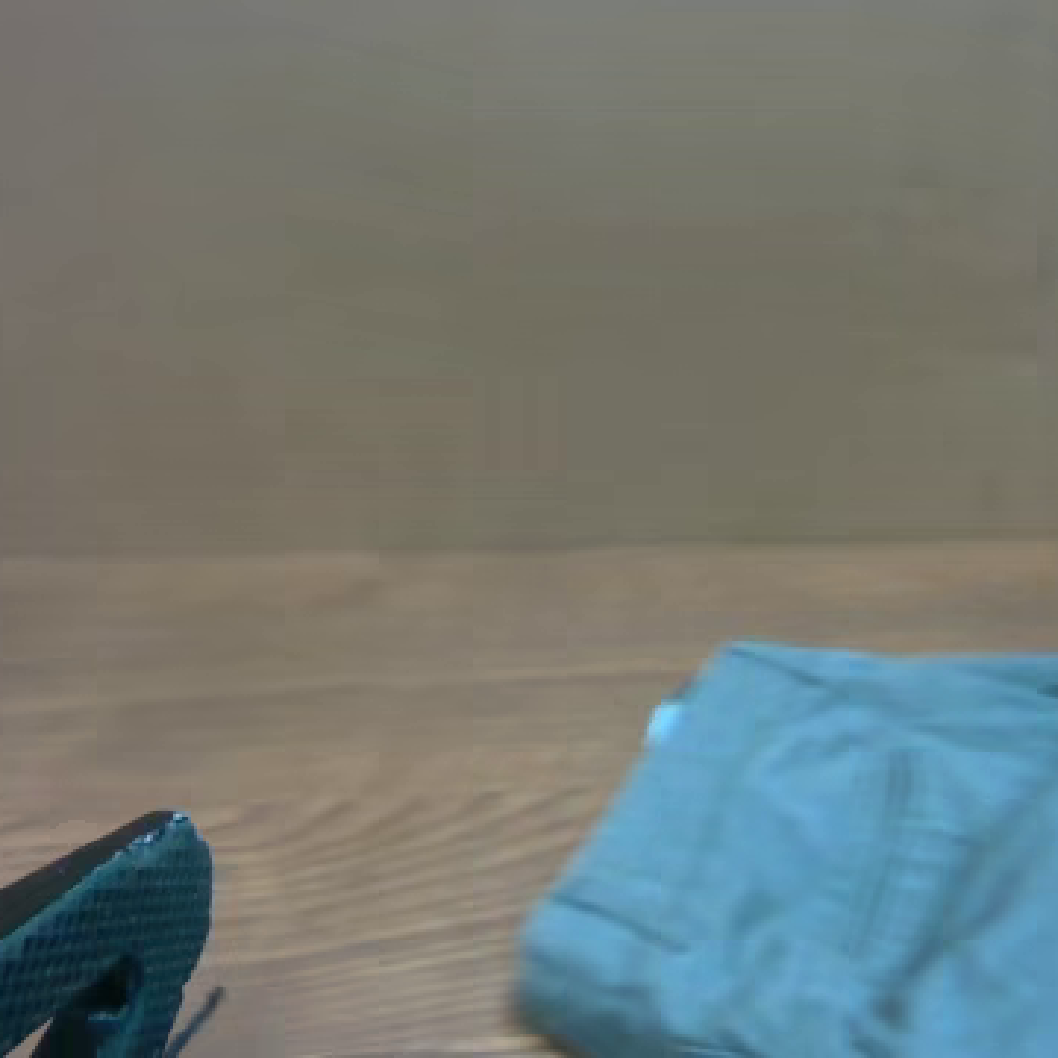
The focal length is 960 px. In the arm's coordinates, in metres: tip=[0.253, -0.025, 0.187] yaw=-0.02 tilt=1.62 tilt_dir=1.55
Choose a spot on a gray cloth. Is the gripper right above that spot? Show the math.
Gray cloth: pixel (827, 894)
Where the gripper would land: below the picture
Error right in the picture ≈ 0.067 m
Error up in the picture ≈ 0.172 m
Picture right, in the arm's axes = (cos(yaw), sin(yaw)) = (cos(-0.02), sin(-0.02)) = (1.000, -0.020)
Picture up, in the arm's axes = (-sin(yaw), cos(yaw)) = (0.020, 1.000)
Move = error right × picture right + error up × picture up = 0.067 × (1.000, -0.020) + 0.172 × (0.020, 1.000) = (0.070, 0.171) m
New position = tip + move = (0.253, -0.025) + (0.070, 0.171) = (0.323, 0.146) m
Distance to move = √(0.070² + 0.171²) = 0.185 m
Lined up (within 0.02 m)? 0.185 ≥ 0.02, so no
